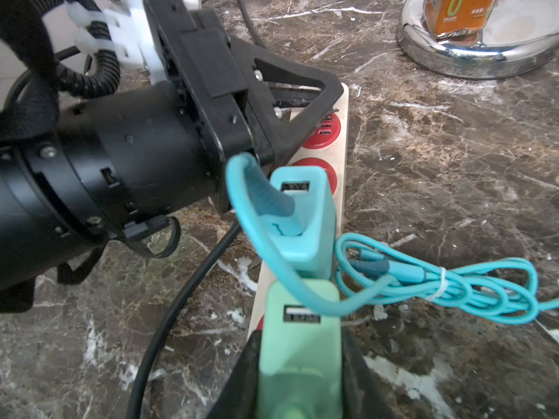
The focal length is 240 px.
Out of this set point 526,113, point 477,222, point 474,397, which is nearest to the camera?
point 474,397

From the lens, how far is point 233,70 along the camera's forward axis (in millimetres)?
91

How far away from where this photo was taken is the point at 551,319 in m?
0.115

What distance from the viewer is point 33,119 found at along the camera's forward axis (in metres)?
0.086

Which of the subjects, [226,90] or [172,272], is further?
[172,272]

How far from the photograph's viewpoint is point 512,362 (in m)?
0.113

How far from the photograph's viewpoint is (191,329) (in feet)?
0.542

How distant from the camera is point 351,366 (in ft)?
0.235

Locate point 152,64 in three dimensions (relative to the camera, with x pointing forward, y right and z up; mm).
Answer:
(114, -59, 63)

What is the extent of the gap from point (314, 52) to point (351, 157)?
0.146m

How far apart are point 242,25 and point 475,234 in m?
0.356

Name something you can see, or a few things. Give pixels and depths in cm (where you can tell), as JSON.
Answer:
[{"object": "teal charger", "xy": [303, 217], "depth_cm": 9.1}, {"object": "light green charger", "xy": [300, 362], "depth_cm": 7.2}, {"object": "teal cable", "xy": [438, 283]}]

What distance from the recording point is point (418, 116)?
0.632ft

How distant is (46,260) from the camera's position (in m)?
0.099

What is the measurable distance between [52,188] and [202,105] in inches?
2.46

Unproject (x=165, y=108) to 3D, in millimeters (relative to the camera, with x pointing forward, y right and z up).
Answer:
(105, -48, 41)

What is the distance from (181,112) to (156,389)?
15.8 centimetres

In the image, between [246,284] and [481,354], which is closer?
[481,354]
